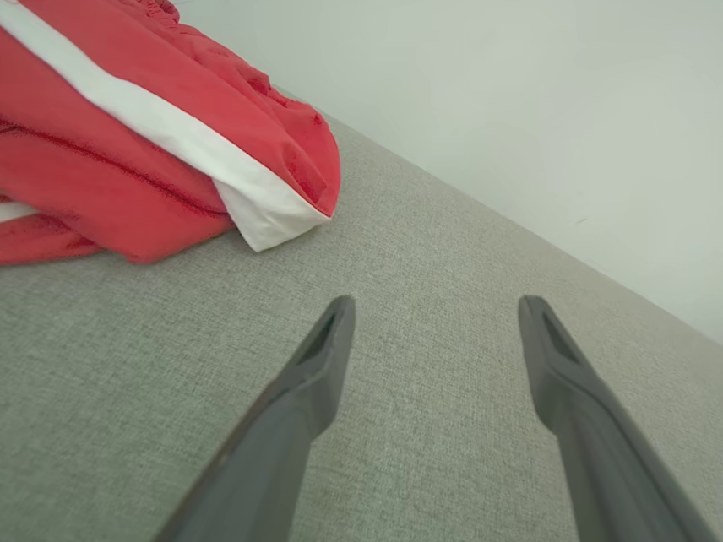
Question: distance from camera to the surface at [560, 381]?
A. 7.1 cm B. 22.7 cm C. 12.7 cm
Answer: A

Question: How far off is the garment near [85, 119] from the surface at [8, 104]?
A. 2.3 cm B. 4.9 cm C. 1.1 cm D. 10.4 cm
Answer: A

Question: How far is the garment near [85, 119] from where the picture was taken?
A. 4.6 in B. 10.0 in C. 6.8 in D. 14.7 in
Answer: C

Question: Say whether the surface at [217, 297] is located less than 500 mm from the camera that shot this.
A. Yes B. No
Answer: A

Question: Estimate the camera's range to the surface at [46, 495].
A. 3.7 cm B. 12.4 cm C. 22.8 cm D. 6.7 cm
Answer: B

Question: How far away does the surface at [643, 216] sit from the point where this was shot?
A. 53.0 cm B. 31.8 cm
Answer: A

